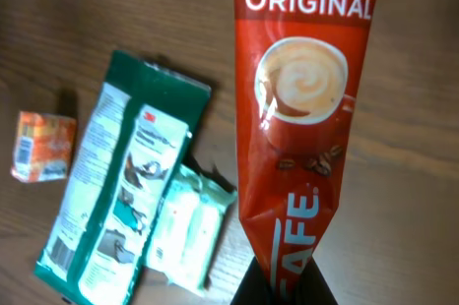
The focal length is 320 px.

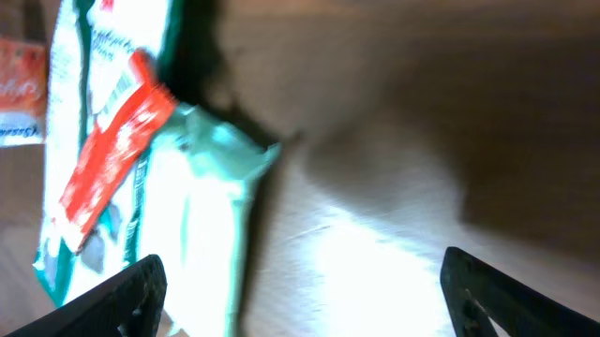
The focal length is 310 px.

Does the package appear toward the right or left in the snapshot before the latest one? Left
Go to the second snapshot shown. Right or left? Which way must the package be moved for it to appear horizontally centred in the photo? Right
